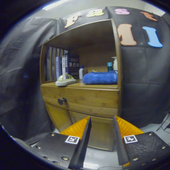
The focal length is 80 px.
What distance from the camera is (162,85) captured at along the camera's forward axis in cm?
45.7

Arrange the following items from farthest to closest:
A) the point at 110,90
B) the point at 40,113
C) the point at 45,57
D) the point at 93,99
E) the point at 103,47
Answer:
the point at 45,57, the point at 40,113, the point at 103,47, the point at 93,99, the point at 110,90

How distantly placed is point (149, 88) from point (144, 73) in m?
0.176

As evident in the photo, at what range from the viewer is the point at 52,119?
0.624m

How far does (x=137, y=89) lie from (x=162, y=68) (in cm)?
36.2

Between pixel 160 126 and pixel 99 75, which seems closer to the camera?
pixel 99 75

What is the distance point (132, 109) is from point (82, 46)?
915mm

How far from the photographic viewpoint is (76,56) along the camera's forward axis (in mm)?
727

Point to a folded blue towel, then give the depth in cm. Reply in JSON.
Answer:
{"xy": [100, 77], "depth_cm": 34.8}

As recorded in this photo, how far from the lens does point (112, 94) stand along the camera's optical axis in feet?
0.968

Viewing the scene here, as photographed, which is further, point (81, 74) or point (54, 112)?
point (81, 74)

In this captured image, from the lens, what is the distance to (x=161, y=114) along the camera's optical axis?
513 mm

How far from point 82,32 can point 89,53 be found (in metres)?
0.307

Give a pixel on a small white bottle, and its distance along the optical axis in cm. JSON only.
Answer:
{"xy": [81, 72], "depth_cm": 66.1}

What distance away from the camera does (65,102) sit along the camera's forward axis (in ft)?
1.424

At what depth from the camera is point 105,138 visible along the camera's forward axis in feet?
1.228

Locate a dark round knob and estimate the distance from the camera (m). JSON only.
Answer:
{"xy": [61, 101], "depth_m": 0.397}

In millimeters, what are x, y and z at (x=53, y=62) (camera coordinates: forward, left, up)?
(695, 318, 248)

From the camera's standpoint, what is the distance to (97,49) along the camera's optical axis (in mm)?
652

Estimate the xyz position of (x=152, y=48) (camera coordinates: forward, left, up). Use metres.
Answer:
(0.433, -0.587, 0.417)
